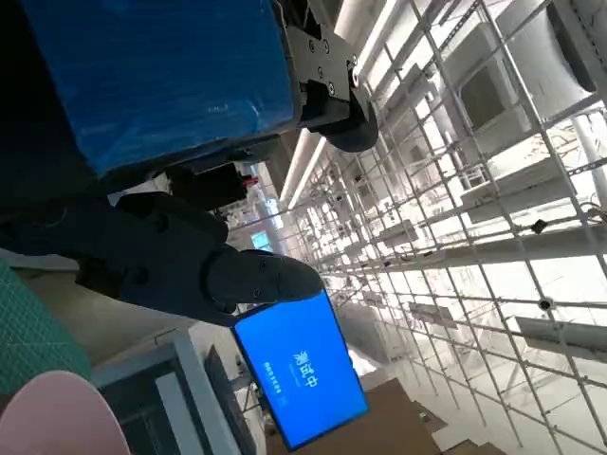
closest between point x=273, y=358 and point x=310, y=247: point x=273, y=358
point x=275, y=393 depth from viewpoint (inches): 44.8
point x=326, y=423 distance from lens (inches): 45.9
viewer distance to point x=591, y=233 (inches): 93.3
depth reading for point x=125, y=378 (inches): 36.3
